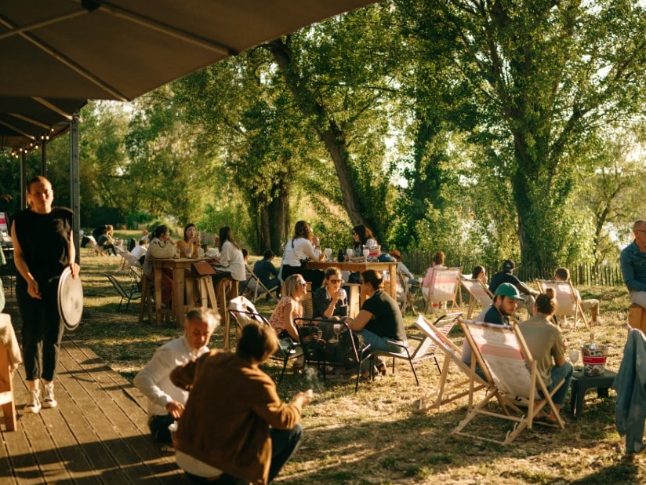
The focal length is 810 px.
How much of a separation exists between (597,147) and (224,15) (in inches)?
538

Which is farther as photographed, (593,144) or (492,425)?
(593,144)

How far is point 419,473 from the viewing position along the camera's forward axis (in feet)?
16.2

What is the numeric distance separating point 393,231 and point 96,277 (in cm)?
753

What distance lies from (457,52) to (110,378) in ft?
38.4

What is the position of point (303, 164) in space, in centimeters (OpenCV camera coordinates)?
(-59, -229, 2377)

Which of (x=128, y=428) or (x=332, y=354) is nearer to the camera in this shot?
(x=128, y=428)

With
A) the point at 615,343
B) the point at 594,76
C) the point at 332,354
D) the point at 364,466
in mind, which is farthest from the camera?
the point at 594,76

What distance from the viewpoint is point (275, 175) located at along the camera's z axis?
2559 cm

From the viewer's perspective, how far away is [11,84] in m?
7.57

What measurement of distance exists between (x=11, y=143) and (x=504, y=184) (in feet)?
34.2

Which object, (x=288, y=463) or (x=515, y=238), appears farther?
(x=515, y=238)

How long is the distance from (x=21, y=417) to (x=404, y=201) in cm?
1638

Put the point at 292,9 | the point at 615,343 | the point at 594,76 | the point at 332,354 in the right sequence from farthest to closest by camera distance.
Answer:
the point at 594,76 > the point at 615,343 > the point at 332,354 > the point at 292,9

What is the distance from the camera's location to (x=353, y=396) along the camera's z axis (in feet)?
23.2

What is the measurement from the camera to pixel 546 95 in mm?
15489

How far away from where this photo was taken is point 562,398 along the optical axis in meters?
6.07

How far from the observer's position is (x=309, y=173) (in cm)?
2599

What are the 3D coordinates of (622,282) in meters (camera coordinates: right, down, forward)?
(6.19, 0.82, 16.56)

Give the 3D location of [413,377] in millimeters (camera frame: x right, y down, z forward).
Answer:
(889, 1327, 7907)

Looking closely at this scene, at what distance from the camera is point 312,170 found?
82.7 feet

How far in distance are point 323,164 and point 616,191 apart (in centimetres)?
866

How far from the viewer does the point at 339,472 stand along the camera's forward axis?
4966 millimetres
